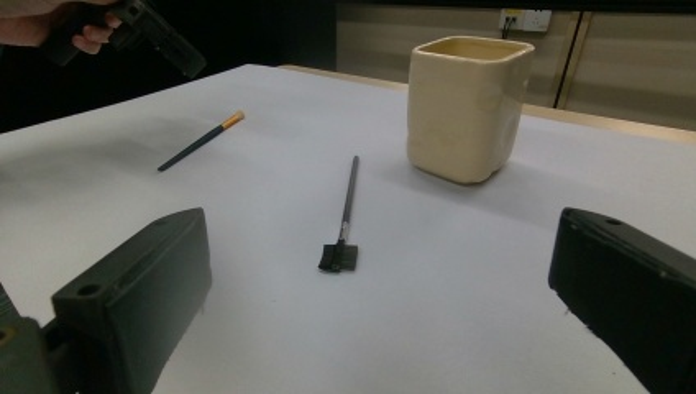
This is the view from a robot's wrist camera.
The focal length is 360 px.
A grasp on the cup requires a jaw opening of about 0.098 metres.
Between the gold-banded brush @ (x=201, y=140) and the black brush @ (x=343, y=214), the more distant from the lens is the gold-banded brush.
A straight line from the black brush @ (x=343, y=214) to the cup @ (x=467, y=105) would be 0.129 metres long.
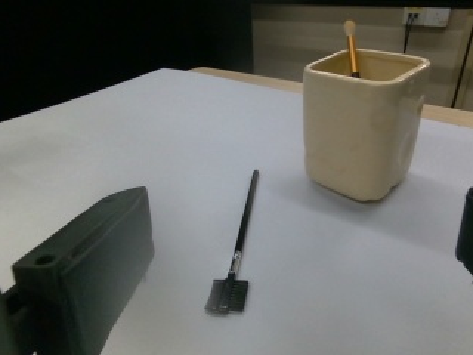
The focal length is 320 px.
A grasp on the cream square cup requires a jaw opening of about 0.095 metres.
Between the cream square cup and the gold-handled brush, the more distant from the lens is the gold-handled brush.
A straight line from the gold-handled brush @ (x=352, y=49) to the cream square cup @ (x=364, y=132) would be 0.097 metres long.
